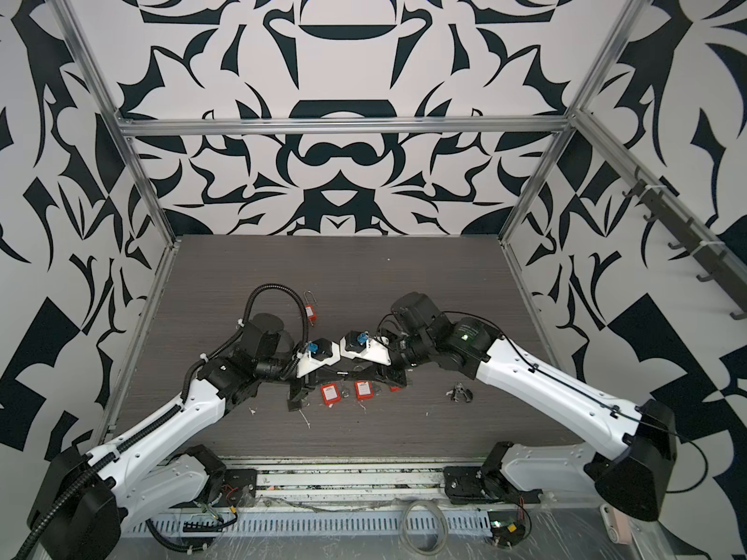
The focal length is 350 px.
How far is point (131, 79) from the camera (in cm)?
88.9
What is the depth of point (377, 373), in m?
0.642
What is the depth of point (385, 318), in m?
0.639
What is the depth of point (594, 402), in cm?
44.2
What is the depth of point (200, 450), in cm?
68.0
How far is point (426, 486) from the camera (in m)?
0.769
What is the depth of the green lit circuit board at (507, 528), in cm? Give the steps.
Edge pixels: (489, 528), (525, 528)
True span ~ 6.9 cm
Span in pixels = 525 - 489 = 36 px
Distance from the camera = focal length * true span / span in pixels = 350 * 6.9 / 36 = 67.1 cm
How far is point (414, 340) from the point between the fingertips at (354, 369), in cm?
16.5
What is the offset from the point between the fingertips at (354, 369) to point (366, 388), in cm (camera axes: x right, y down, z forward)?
4.4, 8.9, 15.2
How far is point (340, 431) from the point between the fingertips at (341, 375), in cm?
20.0
